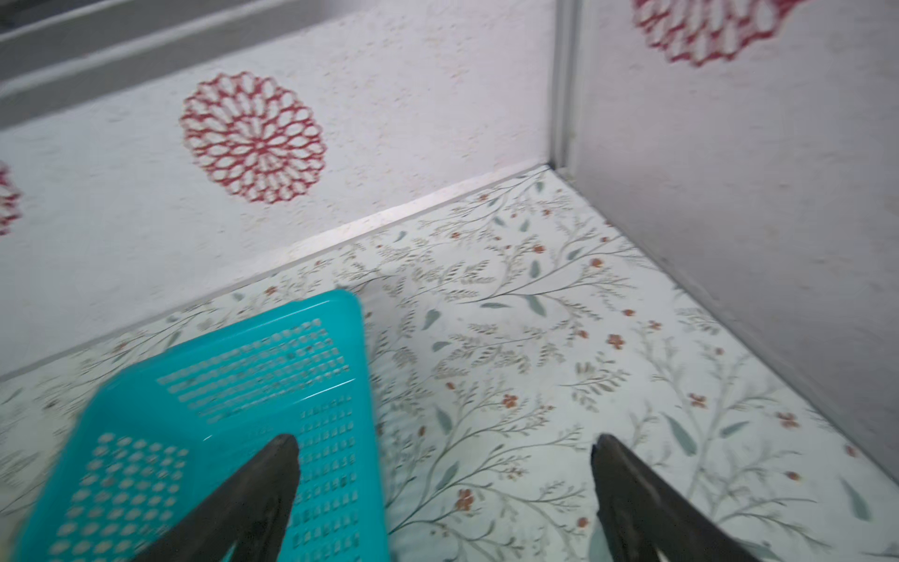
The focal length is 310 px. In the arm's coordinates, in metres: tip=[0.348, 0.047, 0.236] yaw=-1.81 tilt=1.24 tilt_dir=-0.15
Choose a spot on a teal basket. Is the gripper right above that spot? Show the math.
Teal basket: at (179, 420)
Where the gripper would land: (513, 537)
Offset right in the picture ≈ -0.330 m
Offset up in the picture ≈ 0.096 m
Picture right, in the arm's axes = (cos(yaw), sin(yaw)) = (cos(-1.81), sin(-1.81)) = (-0.237, -0.972)
Picture up, in the arm's axes = (-sin(yaw), cos(yaw)) = (0.972, -0.237)
Move = offset right × picture right + offset up × picture up = -0.330 × (-0.237, -0.972) + 0.096 × (0.972, -0.237) = (0.172, 0.298) m
Goal = tip + move = (0.348, 0.047) + (0.172, 0.298) = (0.520, 0.345) m
Length of the move = √(0.172² + 0.298²) = 0.344 m
Lined up (within 0.02 m)? 0.344 ≥ 0.02, so no
